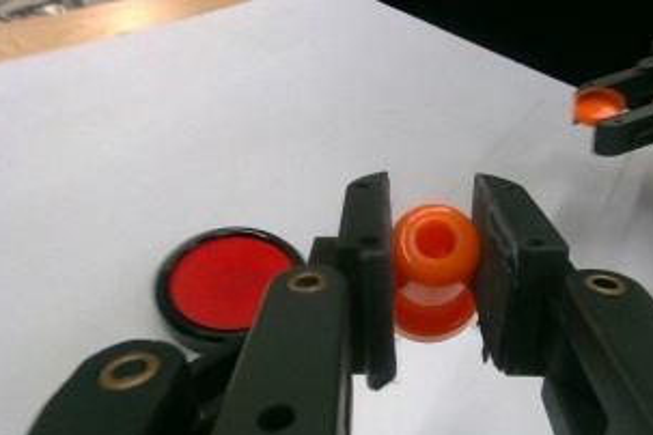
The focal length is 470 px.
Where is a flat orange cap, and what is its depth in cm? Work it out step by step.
Location: (598, 104)
Edges: (574, 106), (626, 106)
Size in the image = 626 − 574 = 52 px
True size ≈ 2.8 cm
Depth = focal length × true size ÷ size in the image = 470 × 2.8 ÷ 52 = 25.3 cm
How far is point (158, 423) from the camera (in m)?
0.052
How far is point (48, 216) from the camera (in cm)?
23.0
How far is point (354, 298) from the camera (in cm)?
8.2
